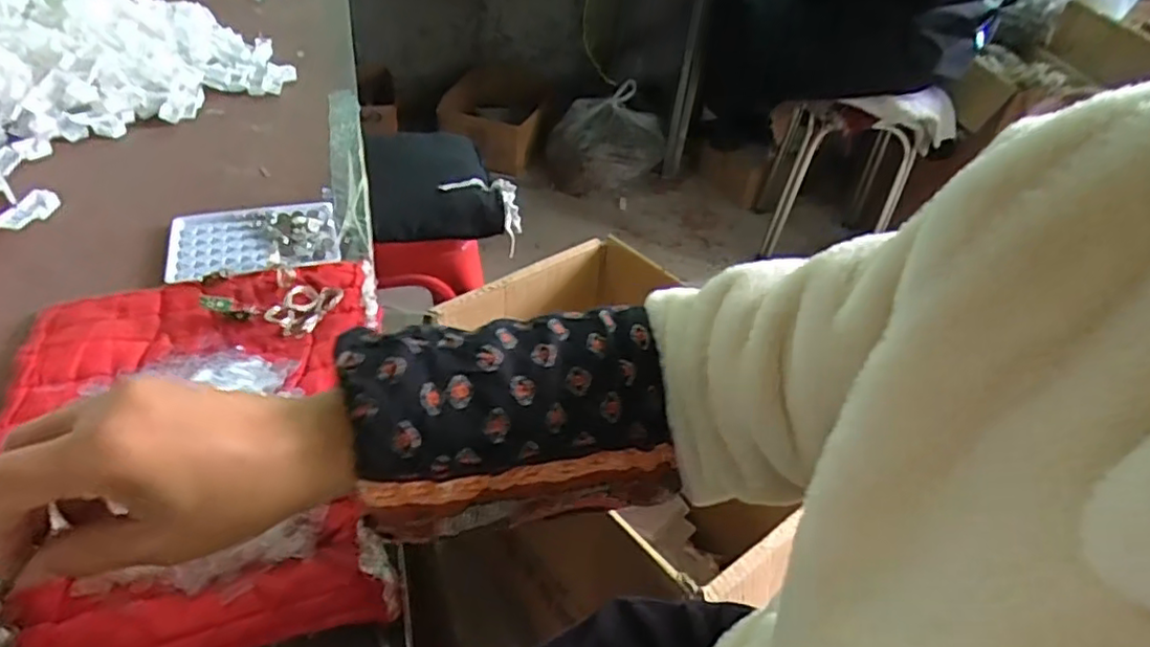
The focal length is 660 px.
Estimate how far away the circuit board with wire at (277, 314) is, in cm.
49.6
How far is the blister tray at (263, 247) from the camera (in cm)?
56.1
